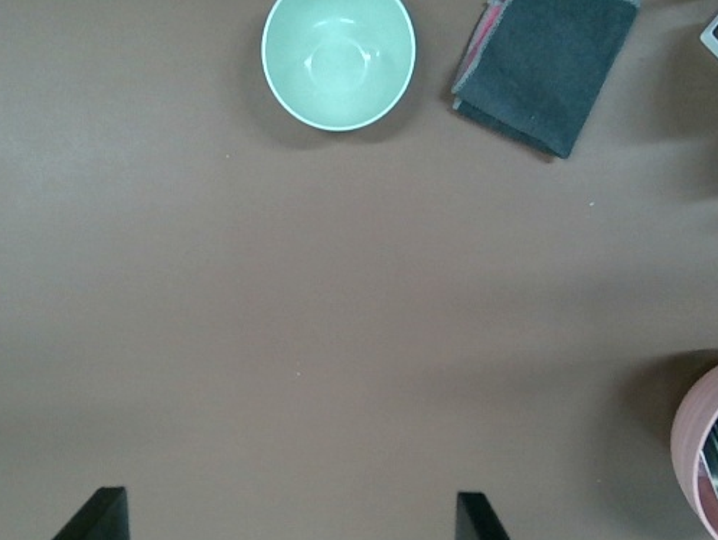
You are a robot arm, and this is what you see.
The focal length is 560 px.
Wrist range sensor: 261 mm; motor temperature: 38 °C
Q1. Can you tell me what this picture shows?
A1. Seen from above, a plain greyish-brown surface holds a light green bowl, a folded dark cloth and part of a pink container, with two dark gripper tips at the bottom edge.

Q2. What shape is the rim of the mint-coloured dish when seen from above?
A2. Round, like a circle

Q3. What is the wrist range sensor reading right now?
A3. 261 mm

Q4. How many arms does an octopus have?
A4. Eight arms

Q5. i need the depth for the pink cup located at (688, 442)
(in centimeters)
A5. 47.7

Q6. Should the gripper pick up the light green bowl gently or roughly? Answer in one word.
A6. Gently

